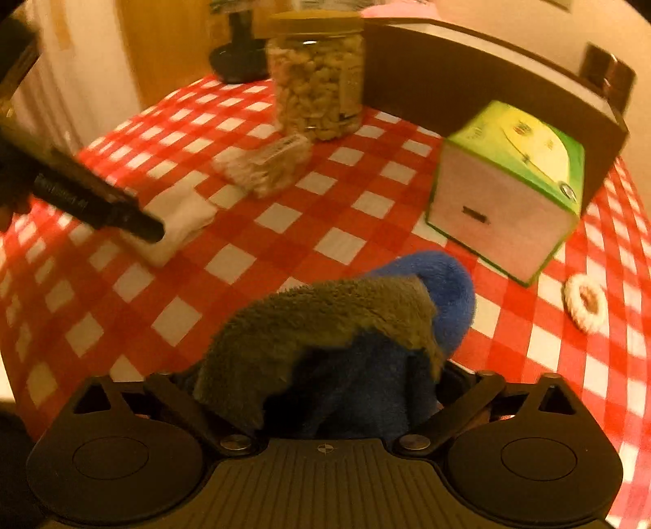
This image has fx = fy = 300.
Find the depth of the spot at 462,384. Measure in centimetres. 9.3 centimetres
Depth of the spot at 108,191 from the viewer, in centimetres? 14.0 centimetres
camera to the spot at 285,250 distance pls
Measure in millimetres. 212 millimetres
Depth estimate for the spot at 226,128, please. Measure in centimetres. 32.9 centimetres
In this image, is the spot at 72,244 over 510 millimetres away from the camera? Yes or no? no
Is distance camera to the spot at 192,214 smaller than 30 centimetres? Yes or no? yes
